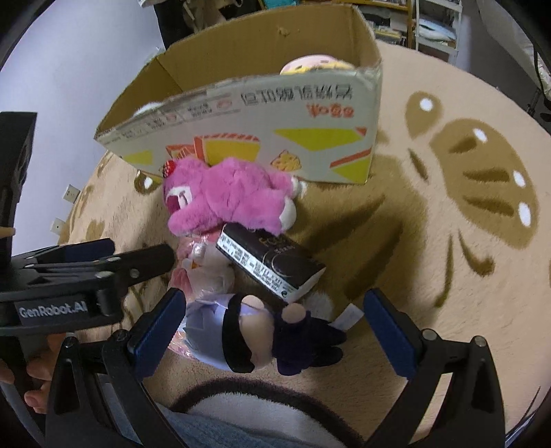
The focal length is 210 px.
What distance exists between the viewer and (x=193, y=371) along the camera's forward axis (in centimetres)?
15.4

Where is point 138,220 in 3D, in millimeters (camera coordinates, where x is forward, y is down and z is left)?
(230, -11, 173)

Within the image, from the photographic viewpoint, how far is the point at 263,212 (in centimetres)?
12.9

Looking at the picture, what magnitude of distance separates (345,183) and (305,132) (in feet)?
0.235

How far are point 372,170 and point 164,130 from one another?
0.172 meters

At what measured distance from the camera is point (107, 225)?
0.248 metres

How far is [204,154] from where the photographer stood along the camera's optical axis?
0.157m

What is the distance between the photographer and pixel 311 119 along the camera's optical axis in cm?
10.5

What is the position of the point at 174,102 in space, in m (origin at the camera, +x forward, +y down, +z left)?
(0.099, -0.074, 0.059)

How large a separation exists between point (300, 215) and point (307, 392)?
0.145 meters

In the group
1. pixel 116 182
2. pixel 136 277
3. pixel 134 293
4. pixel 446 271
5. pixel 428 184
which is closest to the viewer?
pixel 136 277

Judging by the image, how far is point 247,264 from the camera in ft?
0.420

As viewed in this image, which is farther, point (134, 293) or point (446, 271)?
point (134, 293)

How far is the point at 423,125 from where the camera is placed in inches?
6.47

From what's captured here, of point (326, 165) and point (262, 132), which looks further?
point (326, 165)

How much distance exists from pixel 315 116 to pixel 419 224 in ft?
0.380

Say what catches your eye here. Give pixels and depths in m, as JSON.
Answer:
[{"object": "black carton", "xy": [269, 265], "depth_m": 0.121}, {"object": "pink bear", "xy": [235, 196], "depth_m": 0.131}, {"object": "doll", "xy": [248, 330], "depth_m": 0.110}]

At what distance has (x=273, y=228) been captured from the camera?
0.133m
